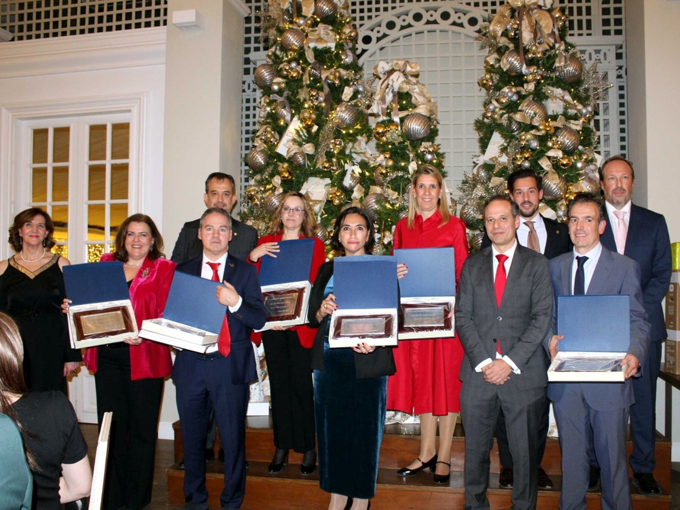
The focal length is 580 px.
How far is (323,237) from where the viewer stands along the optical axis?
4.35m

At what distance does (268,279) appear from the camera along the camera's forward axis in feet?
10.7

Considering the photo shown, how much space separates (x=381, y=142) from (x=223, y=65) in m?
1.70

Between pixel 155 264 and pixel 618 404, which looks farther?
pixel 155 264

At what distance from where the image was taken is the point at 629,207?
11.4 ft

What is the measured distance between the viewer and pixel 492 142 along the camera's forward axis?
15.1 feet

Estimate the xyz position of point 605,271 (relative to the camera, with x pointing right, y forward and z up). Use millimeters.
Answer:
(1313, 2891, -80)

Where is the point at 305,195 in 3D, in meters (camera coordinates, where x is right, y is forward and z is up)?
(-0.24, 3.98, 0.41)

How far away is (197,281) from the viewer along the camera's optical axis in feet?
9.42

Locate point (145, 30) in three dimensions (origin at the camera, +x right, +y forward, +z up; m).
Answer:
(-1.80, 5.33, 2.08)

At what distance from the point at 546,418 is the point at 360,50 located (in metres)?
3.93

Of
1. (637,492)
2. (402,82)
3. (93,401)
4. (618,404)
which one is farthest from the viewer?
(93,401)

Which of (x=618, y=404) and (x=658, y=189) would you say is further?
(x=658, y=189)

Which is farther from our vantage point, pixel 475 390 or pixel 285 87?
pixel 285 87

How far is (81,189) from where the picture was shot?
222 inches

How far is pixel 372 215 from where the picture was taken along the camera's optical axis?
4324mm

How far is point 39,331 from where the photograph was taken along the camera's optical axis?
3.58 m

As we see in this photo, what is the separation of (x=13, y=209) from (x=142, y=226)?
126 inches

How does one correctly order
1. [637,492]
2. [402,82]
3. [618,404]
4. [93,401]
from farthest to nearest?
1. [93,401]
2. [402,82]
3. [637,492]
4. [618,404]

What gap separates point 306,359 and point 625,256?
71.1 inches

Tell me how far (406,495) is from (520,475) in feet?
2.34

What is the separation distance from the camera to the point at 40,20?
5807 mm

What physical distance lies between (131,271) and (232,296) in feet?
2.55
